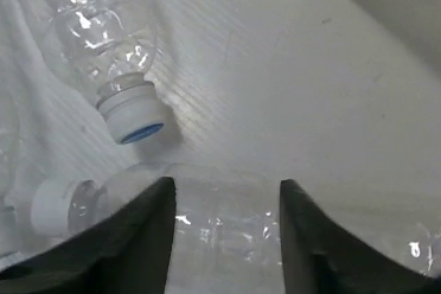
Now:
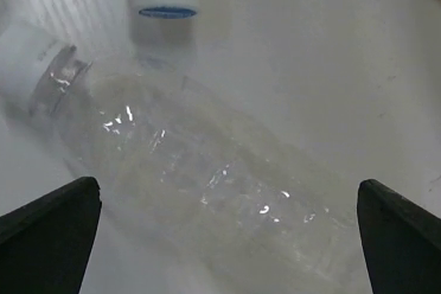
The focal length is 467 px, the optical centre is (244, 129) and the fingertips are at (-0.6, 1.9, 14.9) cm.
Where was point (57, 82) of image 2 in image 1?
[81, 209]
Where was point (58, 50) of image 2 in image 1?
[75, 187]
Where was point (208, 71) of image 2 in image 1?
[207, 154]
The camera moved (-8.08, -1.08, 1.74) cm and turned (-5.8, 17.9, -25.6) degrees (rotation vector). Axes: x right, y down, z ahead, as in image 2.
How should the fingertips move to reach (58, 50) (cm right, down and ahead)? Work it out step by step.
Match in image 1: (75, 187)
Lens distortion: small
Corrected for the turn = (75, 187) rotated by (5.8, -17.9, 25.6) degrees = (-113, 17)
Shift in x = -113 − 58 = -171 px
Pixels from centre = -113 − 244 = -357 px
Depth = (focal length × move right − pixels from centre × move ahead) ÷ shift = (467 × (-8.08) − (-357) × 1.74) ÷ (-171) = (-3773.36 − (-621.18)) ÷ (-171) = -3152.18 ÷ (-171) = 18.4 cm
Right of the camera = (x − centre x) × depth ÷ focal length = (58 − 244) × 18.4 ÷ 467 = -7.3 cm
Down from the camera = (y − centre y) × depth ÷ focal length = (50 − 129) × 18.4 ÷ 467 = -3.1 cm
Offset = (right, down, depth) − fingertips = (-7.3, -3.1, 18.4) − (-0.6, 1.9, 14.9) = (-6.7, -5.0, 3.5) cm
Would the fingertips close on that exact spot? no
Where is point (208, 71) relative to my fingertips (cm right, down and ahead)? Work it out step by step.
Match in image 1: (207, 154)
Lens distortion: small
Corrected for the turn = (207, 154) rotated by (5.8, -17.9, 25.6) degrees = (59, 54)
Shift in x = 59 − 208 = -149 px
Pixels from centre = 59 − 244 = -185 px
Depth = (focal length × move right − pixels from centre × move ahead) ÷ shift = (467 × (-8.08) − (-185) × 1.74) ÷ (-149) = (-3773.36 − (-321.9)) ÷ (-149) = -3451.46 ÷ (-149) = 23.2 cm
Right of the camera = (x − centre x) × depth ÷ focal length = (208 − 244) × 23.2 ÷ 467 = -1.8 cm
Down from the camera = (y − centre y) × depth ÷ focal length = (71 − 129) × 23.2 ÷ 467 = -2.9 cm
Offset = (right, down, depth) − fingertips = (-1.8, -2.9, 23.2) − (-0.6, 1.9, 14.9) = (-1.2, -4.8, 8.3) cm
Would the fingertips close on that exact spot? no
